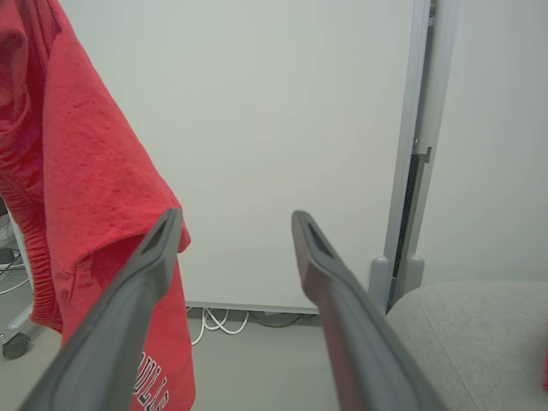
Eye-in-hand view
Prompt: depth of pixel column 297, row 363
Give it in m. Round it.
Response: Looking through the camera, pixel column 297, row 363 is about 0.70 metres away.

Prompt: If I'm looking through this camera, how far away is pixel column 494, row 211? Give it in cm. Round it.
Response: The distance between the lens and pixel column 494, row 211 is 67 centimetres.

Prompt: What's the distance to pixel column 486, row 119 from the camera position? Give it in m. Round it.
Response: Measured from the camera, pixel column 486, row 119 is 0.60 metres away.

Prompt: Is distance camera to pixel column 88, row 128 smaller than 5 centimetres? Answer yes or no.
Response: No

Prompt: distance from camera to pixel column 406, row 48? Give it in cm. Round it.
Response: Pixel column 406, row 48 lies at roughly 55 centimetres from the camera.

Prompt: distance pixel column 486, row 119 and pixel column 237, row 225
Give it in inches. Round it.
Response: Taking depth into account, pixel column 486, row 119 and pixel column 237, row 225 are 23 inches apart.

